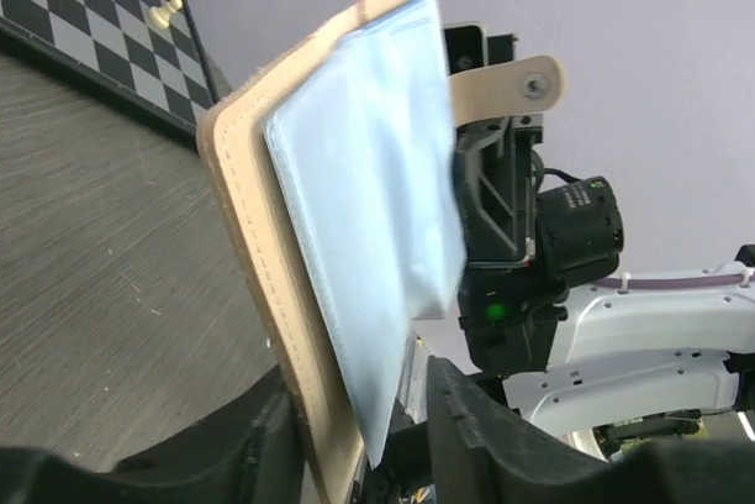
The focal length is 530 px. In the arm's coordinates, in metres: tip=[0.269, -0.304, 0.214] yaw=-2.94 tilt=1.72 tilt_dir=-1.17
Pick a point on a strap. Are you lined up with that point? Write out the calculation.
Strap: pixel (516, 87)
Where the gripper would land, going straight down: (365, 363)
Gap right in the image ~ -0.001 m
Gap up in the image ~ 0.116 m
Image right, in the arm's axes = (cos(yaw), sin(yaw)) = (cos(-2.94), sin(-2.94)) = (-0.980, -0.200)
Image up, in the arm's axes = (-sin(yaw), cos(yaw)) = (0.200, -0.980)
Move = gap right * image right + gap up * image up = -0.001 * (-0.980, -0.200) + 0.116 * (0.200, -0.980) = (0.024, -0.113) m
Goal = tip + move = (0.269, -0.304) + (0.024, -0.113) = (0.293, -0.417) m
Length of the move = sqrt(0.024**2 + (-0.113)**2) = 0.116 m
Lined up (within 0.02 m)? 0.116 >= 0.02, so no
